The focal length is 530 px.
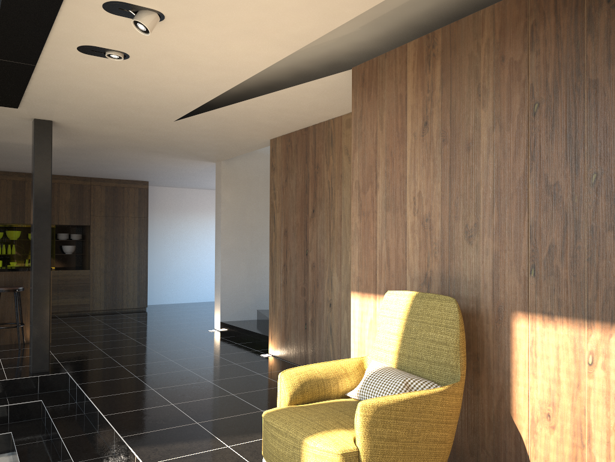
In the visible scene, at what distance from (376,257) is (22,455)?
3.31 m

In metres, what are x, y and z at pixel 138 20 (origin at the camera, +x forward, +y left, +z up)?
(3.01, 0.96, 1.23)

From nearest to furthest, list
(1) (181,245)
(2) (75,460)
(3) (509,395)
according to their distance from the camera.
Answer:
1. (3) (509,395)
2. (2) (75,460)
3. (1) (181,245)

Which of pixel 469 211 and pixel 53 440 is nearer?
pixel 469 211

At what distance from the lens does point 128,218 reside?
11.0 metres

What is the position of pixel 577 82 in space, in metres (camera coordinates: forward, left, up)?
(2.52, -1.28, 0.73)

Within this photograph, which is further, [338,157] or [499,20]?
[338,157]

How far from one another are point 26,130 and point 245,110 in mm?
2868

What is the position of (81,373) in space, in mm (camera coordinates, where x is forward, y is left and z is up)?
(5618, 2379, -1428)

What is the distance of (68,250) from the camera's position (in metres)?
10.8

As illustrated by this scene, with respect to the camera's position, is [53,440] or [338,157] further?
[338,157]

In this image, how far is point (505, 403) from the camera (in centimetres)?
283

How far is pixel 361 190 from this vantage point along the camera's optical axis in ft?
12.7

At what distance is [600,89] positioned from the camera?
2.43 meters

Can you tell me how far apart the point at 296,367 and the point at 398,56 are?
2125mm

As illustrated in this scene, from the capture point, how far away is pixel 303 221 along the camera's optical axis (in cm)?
602

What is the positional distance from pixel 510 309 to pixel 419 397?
73cm

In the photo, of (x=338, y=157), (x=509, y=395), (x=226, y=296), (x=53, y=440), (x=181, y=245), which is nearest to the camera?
(x=509, y=395)

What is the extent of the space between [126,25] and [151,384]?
11.1ft

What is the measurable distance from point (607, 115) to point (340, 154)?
3.24 m

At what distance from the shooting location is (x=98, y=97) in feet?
15.9

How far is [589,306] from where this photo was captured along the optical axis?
2.46 metres

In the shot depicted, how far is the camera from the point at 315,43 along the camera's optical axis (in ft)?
14.3
